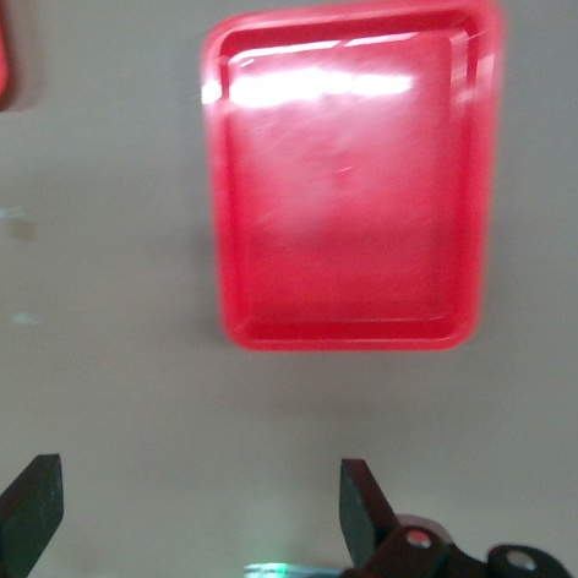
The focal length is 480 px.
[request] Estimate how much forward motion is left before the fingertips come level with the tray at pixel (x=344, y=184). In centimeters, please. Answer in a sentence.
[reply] The tray is 33.7 cm ahead.
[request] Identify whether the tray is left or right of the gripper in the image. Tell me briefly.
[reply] Hmm, right.
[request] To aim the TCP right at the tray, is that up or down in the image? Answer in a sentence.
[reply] Shift up.
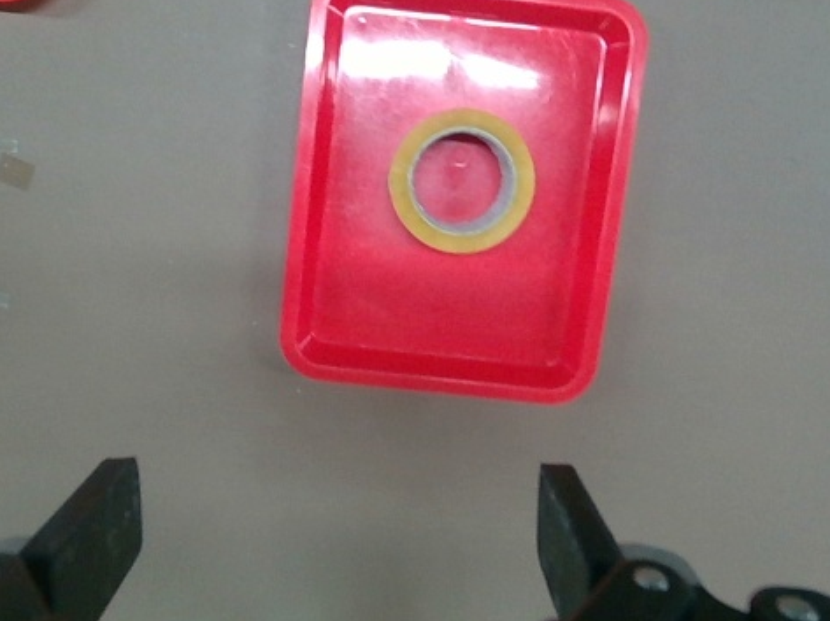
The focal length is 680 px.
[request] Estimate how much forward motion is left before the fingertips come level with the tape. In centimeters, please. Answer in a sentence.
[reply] The tape is 41.3 cm ahead.
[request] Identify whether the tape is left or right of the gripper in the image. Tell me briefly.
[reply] Hmm, right.
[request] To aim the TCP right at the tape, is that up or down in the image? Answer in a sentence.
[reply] Shift up.
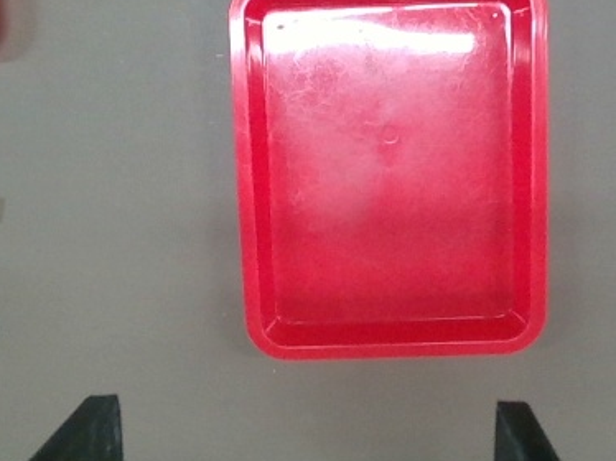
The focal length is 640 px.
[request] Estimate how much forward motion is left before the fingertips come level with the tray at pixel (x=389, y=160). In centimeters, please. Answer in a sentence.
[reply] The tray is 40.9 cm ahead.
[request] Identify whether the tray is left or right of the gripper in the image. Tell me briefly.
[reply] Hmm, right.
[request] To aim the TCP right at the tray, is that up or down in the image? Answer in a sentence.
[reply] Shift up.
